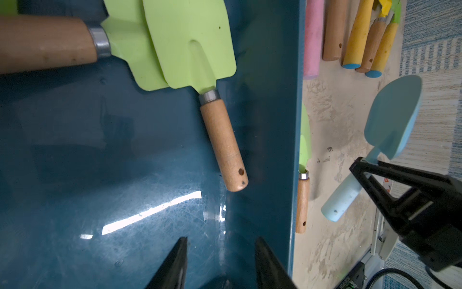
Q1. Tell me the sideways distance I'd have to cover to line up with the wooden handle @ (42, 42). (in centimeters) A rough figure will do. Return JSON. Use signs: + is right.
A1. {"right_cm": -9}

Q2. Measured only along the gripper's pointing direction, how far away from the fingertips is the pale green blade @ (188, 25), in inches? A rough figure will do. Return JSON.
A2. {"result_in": 3}

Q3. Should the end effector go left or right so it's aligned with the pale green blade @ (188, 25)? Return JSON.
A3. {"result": "left"}

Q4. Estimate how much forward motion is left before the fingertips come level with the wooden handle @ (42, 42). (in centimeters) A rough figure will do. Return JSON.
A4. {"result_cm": 3}

